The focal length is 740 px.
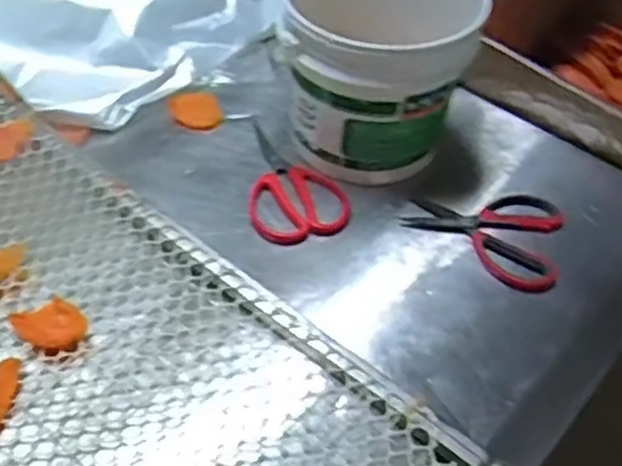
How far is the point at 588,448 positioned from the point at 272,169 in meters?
0.96

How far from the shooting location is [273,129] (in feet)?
2.62

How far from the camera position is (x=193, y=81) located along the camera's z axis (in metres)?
0.83

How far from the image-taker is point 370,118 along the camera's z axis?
27.51 inches

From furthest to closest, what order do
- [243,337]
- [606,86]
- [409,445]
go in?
[606,86], [243,337], [409,445]

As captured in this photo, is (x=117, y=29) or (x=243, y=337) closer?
(x=243, y=337)

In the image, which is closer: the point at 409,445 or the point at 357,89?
the point at 409,445

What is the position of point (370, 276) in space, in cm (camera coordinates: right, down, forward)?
(5.5, 4.1, 69.7)

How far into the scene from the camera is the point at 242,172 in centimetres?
77.1

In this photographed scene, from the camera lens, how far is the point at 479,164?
806 millimetres

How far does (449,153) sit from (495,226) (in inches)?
4.50

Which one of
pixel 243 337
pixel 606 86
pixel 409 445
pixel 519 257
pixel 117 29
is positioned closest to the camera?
pixel 409 445

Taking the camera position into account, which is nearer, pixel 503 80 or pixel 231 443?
pixel 231 443

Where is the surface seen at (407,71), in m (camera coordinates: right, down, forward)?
(0.084, -0.140, 0.643)

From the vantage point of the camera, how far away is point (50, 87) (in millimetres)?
789

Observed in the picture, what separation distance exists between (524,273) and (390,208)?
0.473 feet

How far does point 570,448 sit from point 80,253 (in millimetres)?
1084

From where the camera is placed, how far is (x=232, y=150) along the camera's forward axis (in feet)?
2.58

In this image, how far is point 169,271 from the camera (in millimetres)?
655

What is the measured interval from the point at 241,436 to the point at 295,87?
0.34 meters

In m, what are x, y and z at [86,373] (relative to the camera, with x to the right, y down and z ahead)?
(-0.187, 0.117, 0.607)

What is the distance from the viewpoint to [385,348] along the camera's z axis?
2.101ft

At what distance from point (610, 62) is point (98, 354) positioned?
2.802ft
